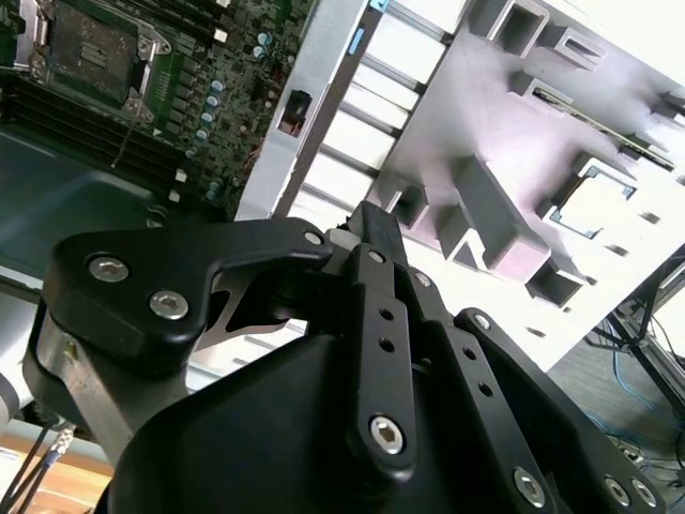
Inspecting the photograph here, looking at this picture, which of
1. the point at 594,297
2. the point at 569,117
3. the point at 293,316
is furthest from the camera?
the point at 594,297

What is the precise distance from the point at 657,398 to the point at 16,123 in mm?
2156

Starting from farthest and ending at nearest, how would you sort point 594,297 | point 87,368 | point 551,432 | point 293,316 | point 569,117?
point 594,297 > point 569,117 > point 293,316 > point 551,432 > point 87,368

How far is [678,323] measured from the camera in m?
1.34

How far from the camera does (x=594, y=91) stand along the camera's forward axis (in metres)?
0.33

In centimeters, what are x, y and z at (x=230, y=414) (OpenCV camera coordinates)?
(-1.6, 2.3, 6.2)

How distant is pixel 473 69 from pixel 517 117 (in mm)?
54

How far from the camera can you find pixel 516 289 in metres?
0.44

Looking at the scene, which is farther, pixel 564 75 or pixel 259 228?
pixel 564 75

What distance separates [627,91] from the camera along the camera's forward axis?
1.066 feet

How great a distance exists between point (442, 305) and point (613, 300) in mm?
410

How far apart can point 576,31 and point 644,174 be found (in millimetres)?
149

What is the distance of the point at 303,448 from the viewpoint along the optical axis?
2.46 inches

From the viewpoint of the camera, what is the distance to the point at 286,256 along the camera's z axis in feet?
0.33

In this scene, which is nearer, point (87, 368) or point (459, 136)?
point (87, 368)

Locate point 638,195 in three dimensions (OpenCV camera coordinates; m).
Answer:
(0.261, -0.052, 0.368)

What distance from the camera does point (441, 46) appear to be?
31.9cm

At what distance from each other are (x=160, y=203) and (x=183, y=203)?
20mm

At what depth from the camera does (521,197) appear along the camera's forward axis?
374 millimetres

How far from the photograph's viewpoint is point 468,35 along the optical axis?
31.1cm

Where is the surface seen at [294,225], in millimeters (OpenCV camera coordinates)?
(-12, -8, 115)

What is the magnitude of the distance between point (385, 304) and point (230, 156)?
0.949ft

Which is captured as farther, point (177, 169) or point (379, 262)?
point (177, 169)
